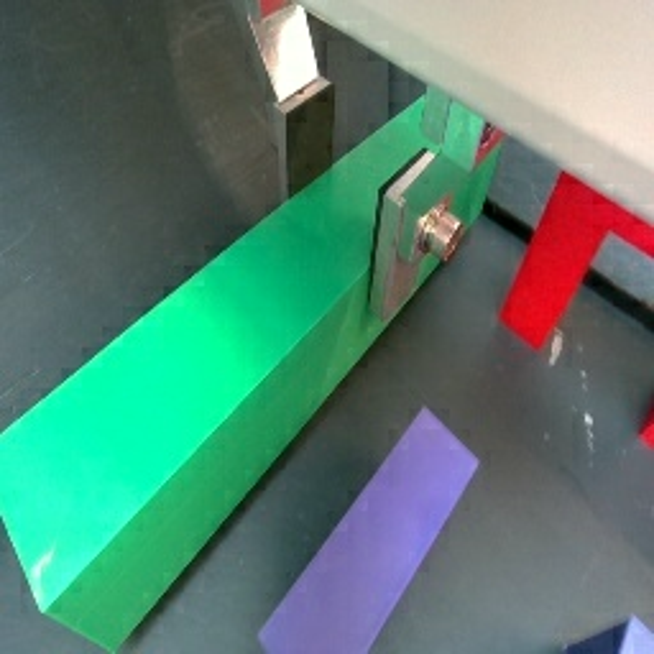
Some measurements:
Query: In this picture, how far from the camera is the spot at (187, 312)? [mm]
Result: about 128 mm
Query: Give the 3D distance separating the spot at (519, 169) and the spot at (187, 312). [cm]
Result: about 17.6 cm
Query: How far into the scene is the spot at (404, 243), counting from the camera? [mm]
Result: about 126 mm
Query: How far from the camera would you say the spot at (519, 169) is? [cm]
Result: about 20.7 cm
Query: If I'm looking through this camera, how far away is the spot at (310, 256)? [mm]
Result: about 144 mm
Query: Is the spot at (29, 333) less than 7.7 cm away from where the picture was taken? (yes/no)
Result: no
